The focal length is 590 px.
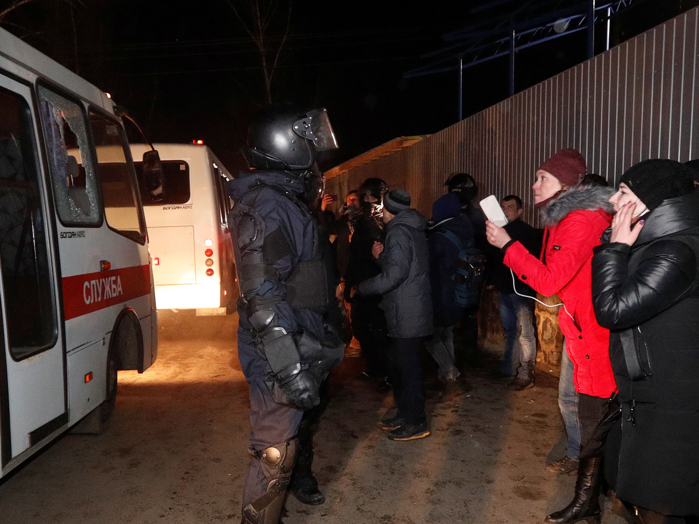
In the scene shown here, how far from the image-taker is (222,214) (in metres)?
10.3

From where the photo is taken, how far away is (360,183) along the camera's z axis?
20.2 m

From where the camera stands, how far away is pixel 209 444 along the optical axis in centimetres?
459

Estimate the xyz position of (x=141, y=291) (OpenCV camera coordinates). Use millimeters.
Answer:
(-1879, 270, 5358)

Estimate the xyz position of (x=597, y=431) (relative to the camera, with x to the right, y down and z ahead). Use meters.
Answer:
(1.27, 0.87, 2.99)

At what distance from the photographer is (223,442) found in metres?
4.60

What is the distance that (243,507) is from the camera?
2.92 m

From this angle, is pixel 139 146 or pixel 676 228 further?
pixel 139 146

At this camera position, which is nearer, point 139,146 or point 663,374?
point 663,374

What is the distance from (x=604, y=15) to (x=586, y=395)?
548cm

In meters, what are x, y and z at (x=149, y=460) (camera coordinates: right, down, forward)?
(-1.45, 1.44, 4.31)

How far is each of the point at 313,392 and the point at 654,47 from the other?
439cm

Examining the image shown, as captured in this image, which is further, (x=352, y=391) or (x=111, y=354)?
(x=352, y=391)

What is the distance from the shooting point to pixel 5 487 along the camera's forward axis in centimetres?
391

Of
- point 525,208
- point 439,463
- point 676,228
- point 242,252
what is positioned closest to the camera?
point 676,228

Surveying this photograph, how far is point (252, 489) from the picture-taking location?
292 centimetres

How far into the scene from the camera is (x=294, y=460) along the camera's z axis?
2968 millimetres

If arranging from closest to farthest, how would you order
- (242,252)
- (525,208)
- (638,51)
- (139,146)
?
(242,252) → (638,51) → (525,208) → (139,146)

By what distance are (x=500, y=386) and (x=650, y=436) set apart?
12.7 ft

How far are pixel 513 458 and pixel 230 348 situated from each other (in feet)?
15.3

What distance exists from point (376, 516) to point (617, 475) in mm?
1564

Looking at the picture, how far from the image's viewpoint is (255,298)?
2694mm

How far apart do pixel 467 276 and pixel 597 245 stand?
2125mm
